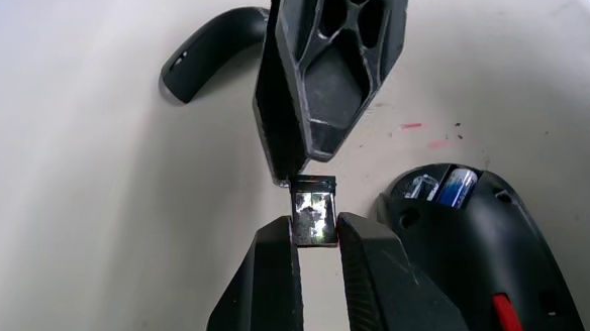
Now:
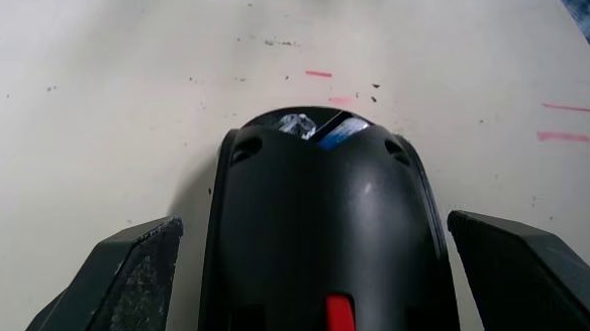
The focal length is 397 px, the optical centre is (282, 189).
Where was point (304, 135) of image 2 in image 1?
[432, 191]
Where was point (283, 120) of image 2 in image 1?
[414, 182]
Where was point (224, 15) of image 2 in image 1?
hidden
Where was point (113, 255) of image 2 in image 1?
on the gripper
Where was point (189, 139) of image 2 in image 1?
[346, 202]
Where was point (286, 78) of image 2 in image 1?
[390, 135]
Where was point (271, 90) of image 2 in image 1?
[384, 149]
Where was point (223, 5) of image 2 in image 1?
hidden
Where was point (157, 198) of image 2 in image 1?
hidden
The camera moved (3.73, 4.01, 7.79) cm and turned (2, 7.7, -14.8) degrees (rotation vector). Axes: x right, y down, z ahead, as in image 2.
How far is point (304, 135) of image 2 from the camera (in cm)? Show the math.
Match in image 1: (432, 191)
Lens distortion: small
Corrected for the turn = (432, 191) rotated by (-2, -7.7, 14.8) degrees = (368, 235)
Parallax in y = 235 - 135 = 100 px
Pixels from centre = 235 - 189 = 46 px
Depth = (focal length * move down - pixels from centre * move ahead) / parallax = (397 * 4.01 - 46 * 7.79) / 100 = (1591.97 - 358.34) / 100 = 1233.63 / 100 = 12.3 cm
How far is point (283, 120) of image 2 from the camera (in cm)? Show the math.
Match in image 1: (414, 182)
Lens distortion: small
Corrected for the turn = (414, 182) rotated by (-2, -7.7, 14.8) degrees = (353, 222)
Parallax in y = 222 - 120 = 102 px
Pixels from centre = 222 - 189 = 33 px
Depth = (focal length * move down - pixels from centre * move ahead) / parallax = (397 * 4.01 - 33 * 7.79) / 102 = (1591.97 - 257.07) / 102 = 1334.9 / 102 = 13.1 cm
